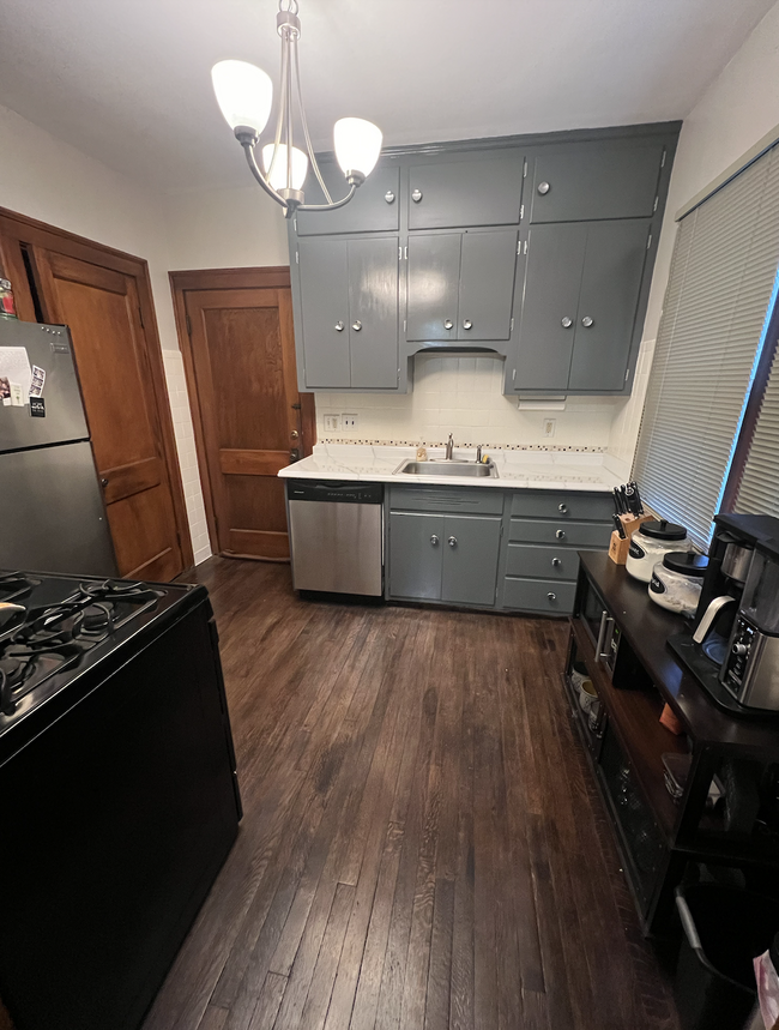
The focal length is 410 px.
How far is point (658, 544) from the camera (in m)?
1.53
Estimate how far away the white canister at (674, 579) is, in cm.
133.0
